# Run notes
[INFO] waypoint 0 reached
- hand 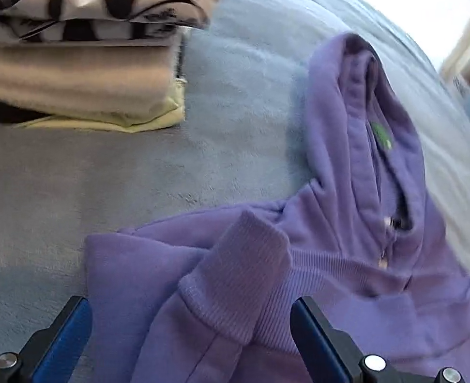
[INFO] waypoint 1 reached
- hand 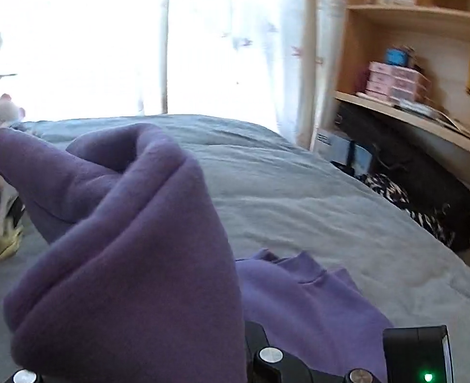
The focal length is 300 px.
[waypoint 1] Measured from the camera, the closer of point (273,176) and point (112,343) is point (112,343).
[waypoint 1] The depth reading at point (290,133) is 56.2 inches.
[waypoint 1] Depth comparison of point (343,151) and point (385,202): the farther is point (343,151).
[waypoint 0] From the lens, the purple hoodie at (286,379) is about 5.6 inches away.
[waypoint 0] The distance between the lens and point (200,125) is 10.2 inches.
